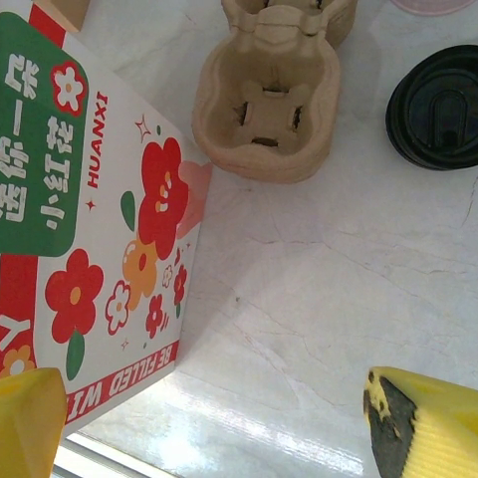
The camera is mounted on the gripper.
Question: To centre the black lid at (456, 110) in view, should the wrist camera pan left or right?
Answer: Right.

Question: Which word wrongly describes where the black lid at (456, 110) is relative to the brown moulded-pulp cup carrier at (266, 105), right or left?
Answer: Left.

